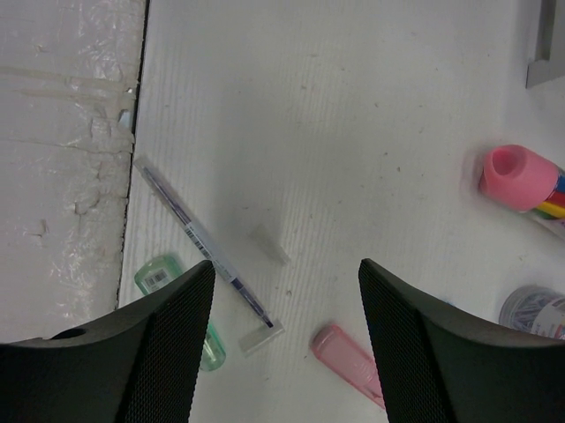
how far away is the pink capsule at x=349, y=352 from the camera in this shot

24.9 centimetres

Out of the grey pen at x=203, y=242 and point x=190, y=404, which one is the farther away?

the grey pen at x=203, y=242

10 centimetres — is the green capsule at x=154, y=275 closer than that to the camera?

nope

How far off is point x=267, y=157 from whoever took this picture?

24.0 centimetres

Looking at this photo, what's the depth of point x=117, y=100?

21.5 centimetres

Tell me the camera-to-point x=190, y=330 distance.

11.1 centimetres

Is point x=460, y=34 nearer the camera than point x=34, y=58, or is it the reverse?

point x=34, y=58

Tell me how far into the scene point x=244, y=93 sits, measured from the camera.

23.4 centimetres

